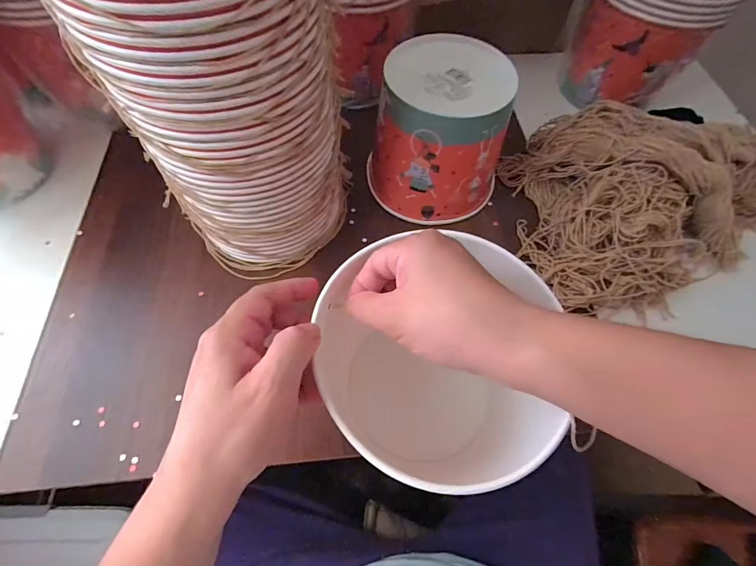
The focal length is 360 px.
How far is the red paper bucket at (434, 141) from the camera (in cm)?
39.4
